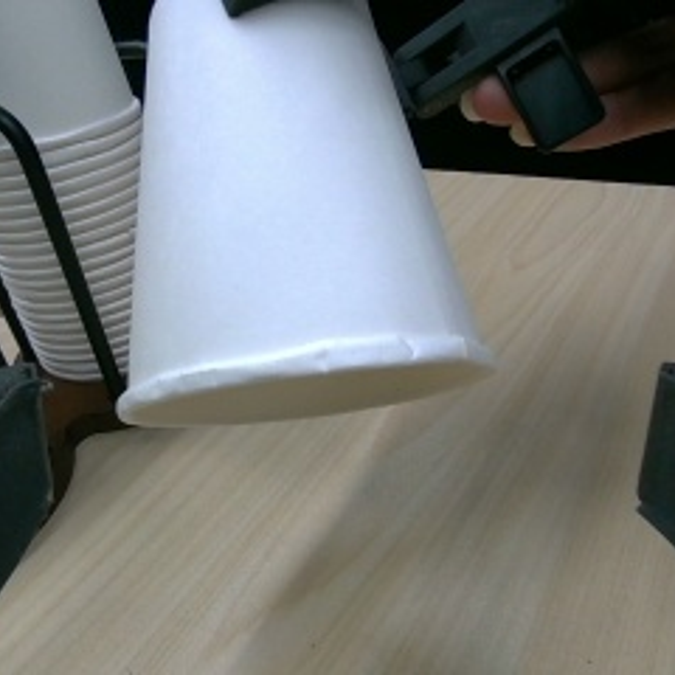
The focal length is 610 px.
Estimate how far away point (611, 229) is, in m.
0.33
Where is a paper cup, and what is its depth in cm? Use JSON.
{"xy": [302, 310], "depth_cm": 10.2}
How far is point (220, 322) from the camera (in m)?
0.10
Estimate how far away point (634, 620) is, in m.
0.15
